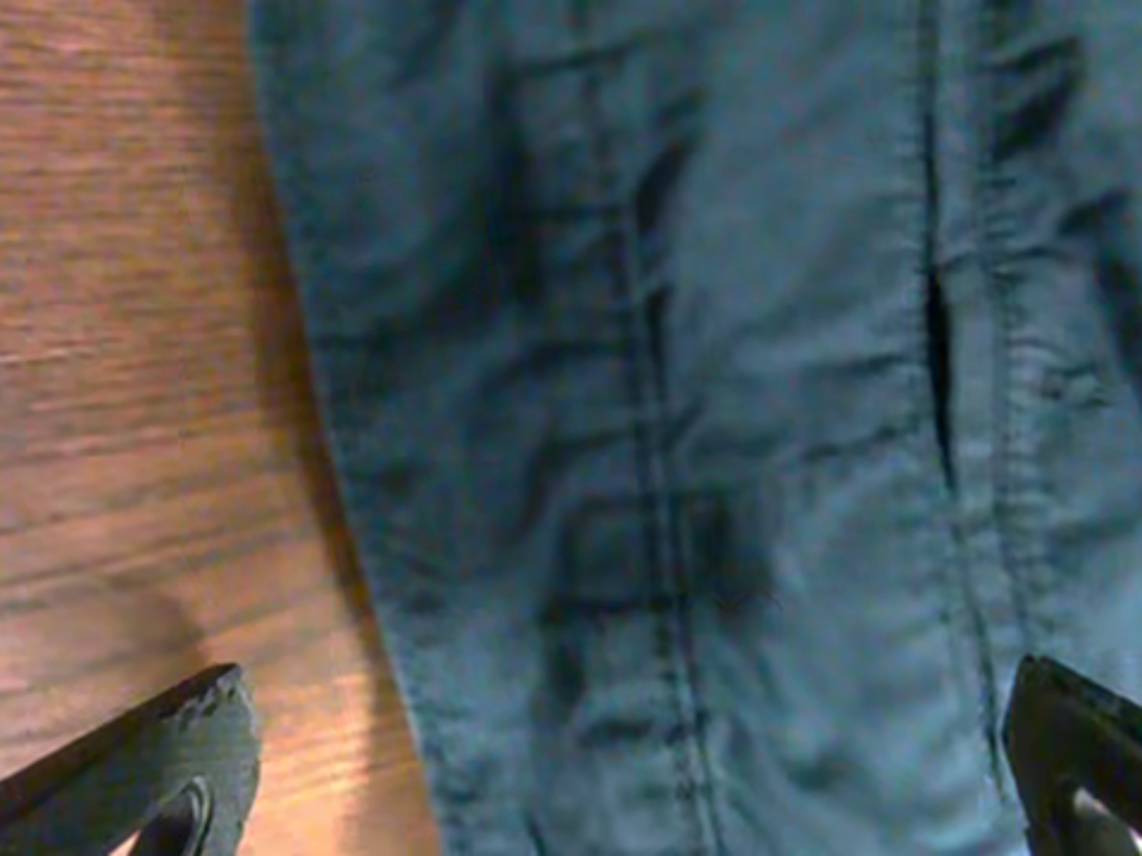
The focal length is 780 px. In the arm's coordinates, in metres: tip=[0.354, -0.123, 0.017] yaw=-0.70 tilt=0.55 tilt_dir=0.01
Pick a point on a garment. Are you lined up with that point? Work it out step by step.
Garment: pixel (850, 310)
Where the gripper would land: (551, 623)
Error right in the picture ≈ 0.058 m
Error up in the picture ≈ 0.051 m
Picture right, in the arm's axes = (cos(yaw), sin(yaw)) = (cos(-0.70), sin(-0.70)) = (0.765, -0.644)
Picture up, in the arm's axes = (-sin(yaw), cos(yaw)) = (0.644, 0.765)
Move = error right · picture right + error up · picture up = 0.058 · (0.765, -0.644) + 0.051 · (0.644, 0.765) = (0.077, 0.002) m
New position = tip + move = (0.354, -0.123) + (0.077, 0.002) = (0.431, -0.121) m
Length of the move = √(0.077² + 0.002²) = 0.077 m
Lined up (within 0.02 m)? 0.077 ≥ 0.02, so no
